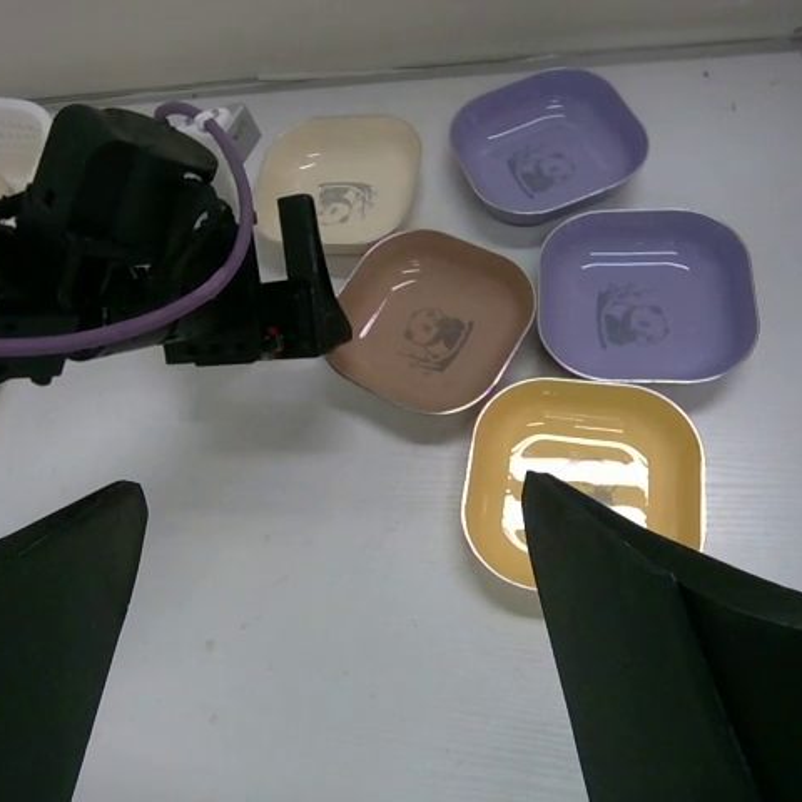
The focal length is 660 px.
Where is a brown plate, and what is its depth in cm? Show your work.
Location: (440, 309)
Opposite edges: (350, 278), (508, 361)
Size in the image = √((508 - 350)² + (361 - 278)²) = 178 px
True size ≈ 13.9 cm
Distance from the camera = focal length × true size / size in the image = 660 × 13.9 / 178 = 51.5 cm
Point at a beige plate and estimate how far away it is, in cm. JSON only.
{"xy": [355, 162], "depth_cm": 60.9}
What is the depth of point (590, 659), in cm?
10.8
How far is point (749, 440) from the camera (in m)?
0.438
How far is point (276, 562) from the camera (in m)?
0.468
